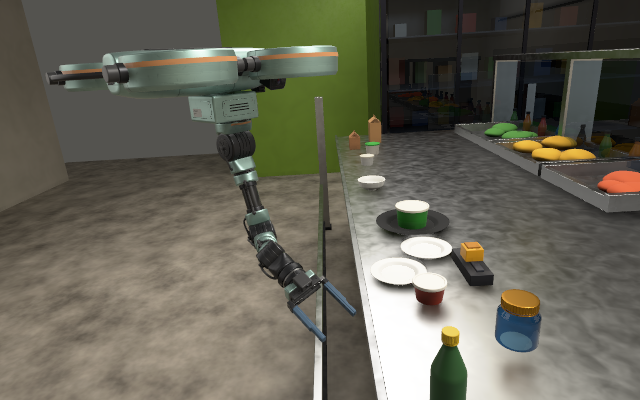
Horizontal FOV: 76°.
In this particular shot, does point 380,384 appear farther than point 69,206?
No

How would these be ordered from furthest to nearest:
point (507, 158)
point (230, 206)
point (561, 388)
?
point (230, 206) > point (507, 158) > point (561, 388)

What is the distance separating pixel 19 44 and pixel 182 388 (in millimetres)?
5879

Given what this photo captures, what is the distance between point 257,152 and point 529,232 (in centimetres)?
479.9

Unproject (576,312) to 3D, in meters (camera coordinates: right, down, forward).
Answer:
(0.637, 0.279, 1.015)

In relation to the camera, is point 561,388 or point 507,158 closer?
point 561,388

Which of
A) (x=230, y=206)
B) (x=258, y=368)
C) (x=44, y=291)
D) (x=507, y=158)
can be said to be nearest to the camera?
(x=258, y=368)

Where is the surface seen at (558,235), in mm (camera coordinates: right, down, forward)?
(839, 125, 1439)

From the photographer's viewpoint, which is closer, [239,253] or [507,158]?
[507,158]

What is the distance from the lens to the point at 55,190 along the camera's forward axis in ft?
19.761

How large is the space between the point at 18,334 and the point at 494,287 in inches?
114.39

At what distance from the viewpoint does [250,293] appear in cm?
292.4

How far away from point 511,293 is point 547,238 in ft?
2.062

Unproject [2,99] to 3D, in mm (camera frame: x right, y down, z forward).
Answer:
(-4128, -1307, 5315)

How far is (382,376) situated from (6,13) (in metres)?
6.947

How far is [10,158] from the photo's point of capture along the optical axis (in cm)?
539.3

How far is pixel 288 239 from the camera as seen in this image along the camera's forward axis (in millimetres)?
3791

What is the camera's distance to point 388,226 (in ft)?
5.138

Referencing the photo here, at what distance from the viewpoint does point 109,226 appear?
442.2cm

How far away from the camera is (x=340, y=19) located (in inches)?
210.27

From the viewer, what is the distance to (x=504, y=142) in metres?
2.544

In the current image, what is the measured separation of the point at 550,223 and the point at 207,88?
1.312m

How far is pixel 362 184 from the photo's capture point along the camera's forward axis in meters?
2.050
